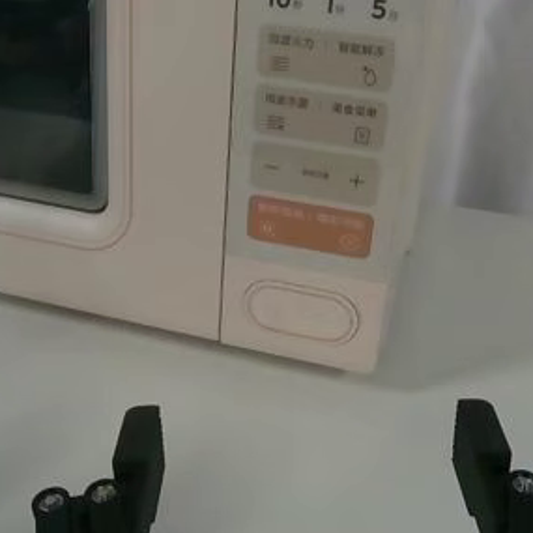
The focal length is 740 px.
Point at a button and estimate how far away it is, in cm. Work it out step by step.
Location: (298, 311)
Edges: (246, 302), (358, 321)
Span in the image = √((358 - 246)² + (321 - 302)²) = 114 px
Actual span ≈ 5.6 cm
Distance from the camera = focal length · actual span / span in the image = 740 · 5.6 / 114 = 36.4 cm
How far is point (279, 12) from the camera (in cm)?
30.8
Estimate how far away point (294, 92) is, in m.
0.32
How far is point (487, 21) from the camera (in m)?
0.62
